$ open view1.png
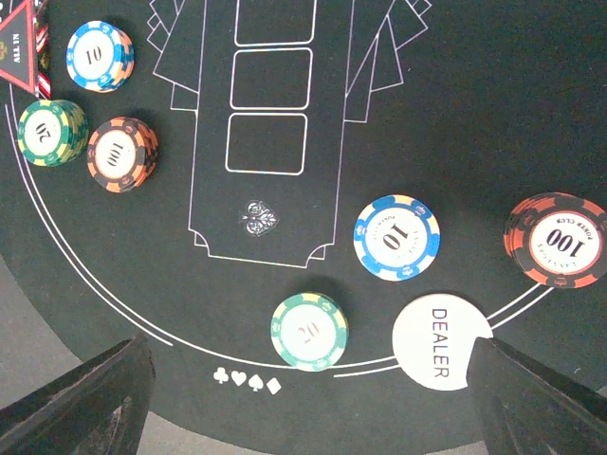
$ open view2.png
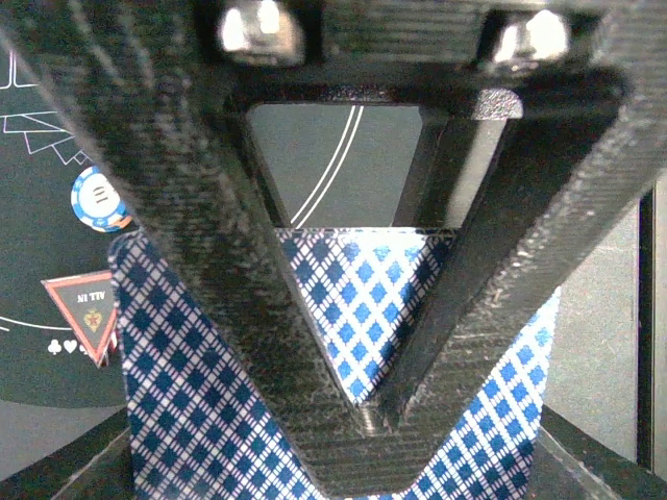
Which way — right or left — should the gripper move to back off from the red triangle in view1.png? right
